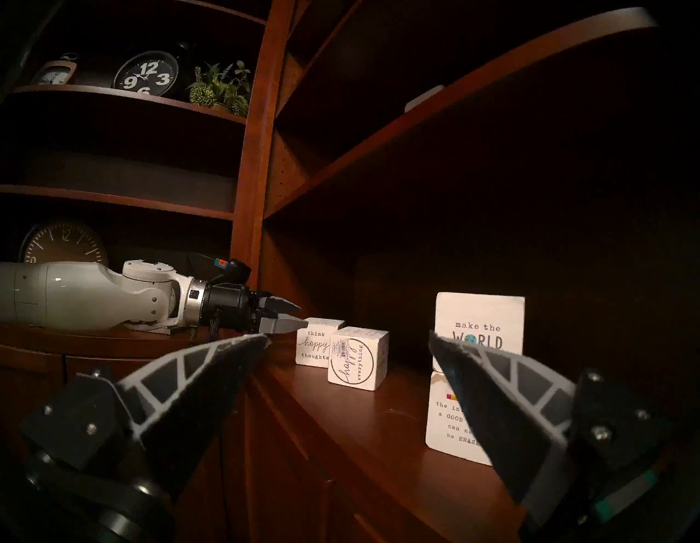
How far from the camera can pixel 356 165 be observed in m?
0.296

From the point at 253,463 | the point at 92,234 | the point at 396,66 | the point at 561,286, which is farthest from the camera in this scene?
the point at 92,234

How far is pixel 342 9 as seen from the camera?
537 millimetres

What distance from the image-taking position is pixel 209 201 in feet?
2.839

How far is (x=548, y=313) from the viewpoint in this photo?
342 millimetres

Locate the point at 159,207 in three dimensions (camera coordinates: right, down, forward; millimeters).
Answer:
(-436, -138, 575)

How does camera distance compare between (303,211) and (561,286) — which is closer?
(561,286)

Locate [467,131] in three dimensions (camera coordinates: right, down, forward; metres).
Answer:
(0.102, -0.113, 0.210)

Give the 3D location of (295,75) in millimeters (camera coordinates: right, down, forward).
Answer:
(-140, -530, 685)

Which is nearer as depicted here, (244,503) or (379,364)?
(379,364)

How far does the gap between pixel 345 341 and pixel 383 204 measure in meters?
0.228

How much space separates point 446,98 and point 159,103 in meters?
0.735

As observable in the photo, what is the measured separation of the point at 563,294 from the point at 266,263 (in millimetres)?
584

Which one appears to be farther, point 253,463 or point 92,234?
point 92,234

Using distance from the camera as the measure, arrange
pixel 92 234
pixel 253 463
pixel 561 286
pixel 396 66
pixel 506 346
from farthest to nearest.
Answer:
pixel 92 234 > pixel 253 463 > pixel 396 66 > pixel 561 286 > pixel 506 346

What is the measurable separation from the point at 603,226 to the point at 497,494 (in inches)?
13.20

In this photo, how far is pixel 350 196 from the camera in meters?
0.405

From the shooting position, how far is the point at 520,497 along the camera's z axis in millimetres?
57

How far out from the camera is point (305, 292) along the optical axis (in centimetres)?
69.4

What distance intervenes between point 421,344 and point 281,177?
20.27 inches

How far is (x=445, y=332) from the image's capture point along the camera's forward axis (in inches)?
9.55

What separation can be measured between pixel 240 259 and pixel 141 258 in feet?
1.247

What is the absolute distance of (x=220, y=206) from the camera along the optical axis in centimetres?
88.3
